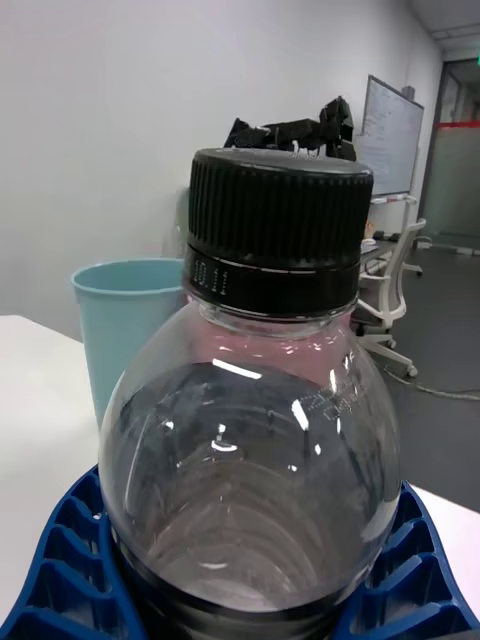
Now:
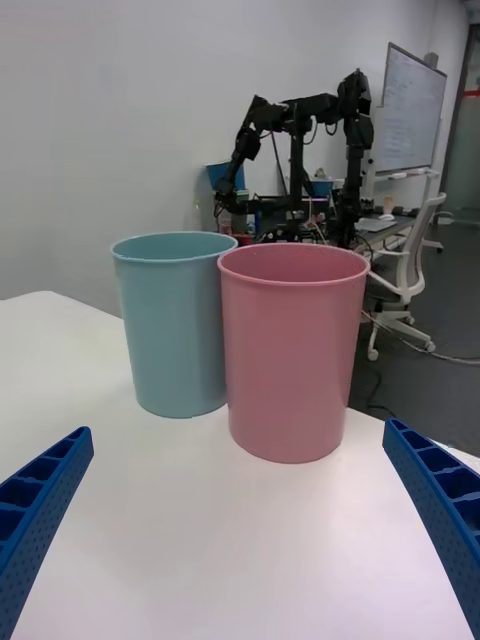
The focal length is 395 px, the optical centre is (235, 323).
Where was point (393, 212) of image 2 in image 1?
[374, 237]
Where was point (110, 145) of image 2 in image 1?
[90, 165]
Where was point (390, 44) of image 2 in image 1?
[370, 76]
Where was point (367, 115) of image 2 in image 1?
[349, 141]
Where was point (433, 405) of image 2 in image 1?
[416, 431]
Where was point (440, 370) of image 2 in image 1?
[422, 395]
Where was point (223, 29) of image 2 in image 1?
[207, 55]
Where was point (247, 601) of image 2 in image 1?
out of view
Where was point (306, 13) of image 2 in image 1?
[289, 44]
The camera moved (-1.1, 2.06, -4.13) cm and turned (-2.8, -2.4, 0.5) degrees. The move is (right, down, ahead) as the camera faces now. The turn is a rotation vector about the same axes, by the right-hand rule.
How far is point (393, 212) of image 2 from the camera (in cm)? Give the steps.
Same point in image 1: (374, 237)
Lens distortion: small
With the camera's turn undone = (374, 237) rotated by (2.8, 2.4, -0.5) degrees = (394, 214)
Parallax in y = 214 − 212 = 2 px, too small to triangulate
Estimated depth ≈ 279.5 cm
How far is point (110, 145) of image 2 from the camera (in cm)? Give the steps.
Same point in image 1: (90, 165)
Lens distortion: small
With the camera's turn undone = (90, 165) rotated by (2.8, 2.4, -0.5) degrees = (104, 146)
Parallax in x = 104 − 110 = -6 px, too small to triangulate
Estimated depth ≈ 161.1 cm
